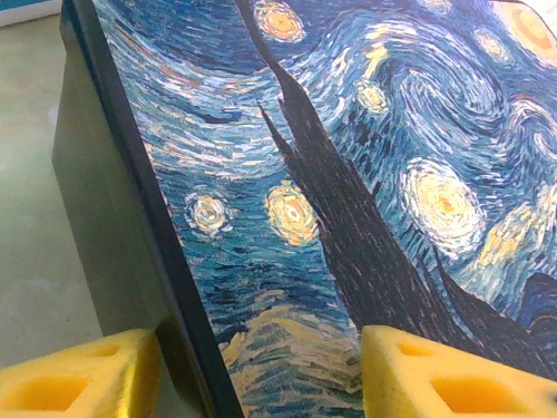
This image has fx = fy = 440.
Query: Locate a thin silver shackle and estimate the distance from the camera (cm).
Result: I can't tell, because I don't see any thin silver shackle.
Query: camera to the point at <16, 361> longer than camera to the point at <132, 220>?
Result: Yes
